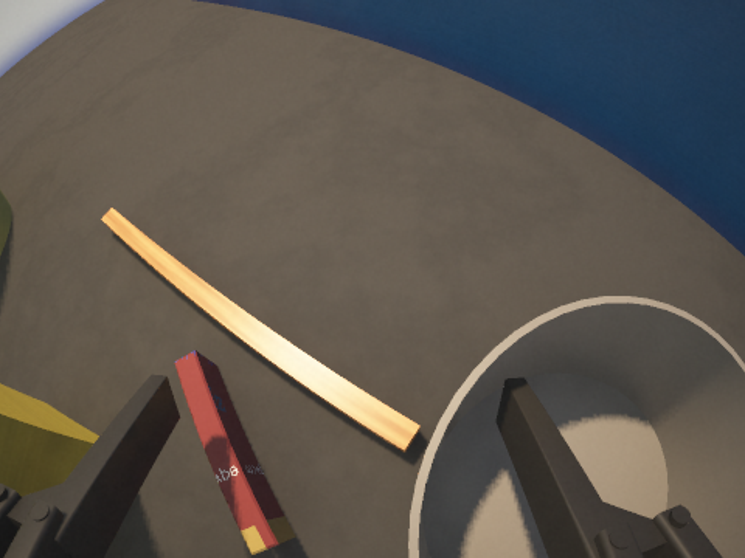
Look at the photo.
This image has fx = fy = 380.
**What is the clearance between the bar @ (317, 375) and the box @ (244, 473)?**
~0.015 metres

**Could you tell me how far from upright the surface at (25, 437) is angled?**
~0 degrees

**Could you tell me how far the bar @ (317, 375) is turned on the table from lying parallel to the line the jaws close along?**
~34 degrees

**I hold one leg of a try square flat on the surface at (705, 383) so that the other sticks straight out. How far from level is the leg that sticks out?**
~1 degree

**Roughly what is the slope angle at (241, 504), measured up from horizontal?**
~0 degrees

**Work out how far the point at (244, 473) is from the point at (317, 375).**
~0.043 metres

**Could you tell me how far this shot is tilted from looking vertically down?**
~30 degrees

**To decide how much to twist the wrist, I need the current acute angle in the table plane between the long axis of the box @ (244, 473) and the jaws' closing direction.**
~61 degrees

